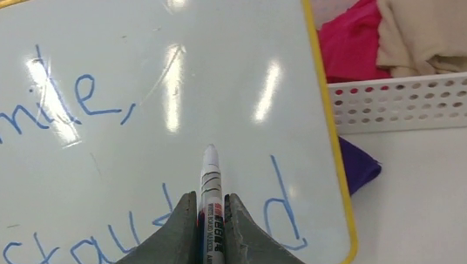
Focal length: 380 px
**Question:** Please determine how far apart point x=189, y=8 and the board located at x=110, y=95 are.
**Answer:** about 90 millimeters

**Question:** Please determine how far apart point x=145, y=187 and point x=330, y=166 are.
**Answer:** about 151 millimeters

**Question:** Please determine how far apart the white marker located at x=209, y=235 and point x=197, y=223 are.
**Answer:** about 5 millimeters

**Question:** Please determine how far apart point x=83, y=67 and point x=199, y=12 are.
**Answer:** about 98 millimeters

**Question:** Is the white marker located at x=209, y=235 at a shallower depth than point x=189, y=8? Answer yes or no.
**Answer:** yes

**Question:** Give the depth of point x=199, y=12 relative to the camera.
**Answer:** about 285 millimeters

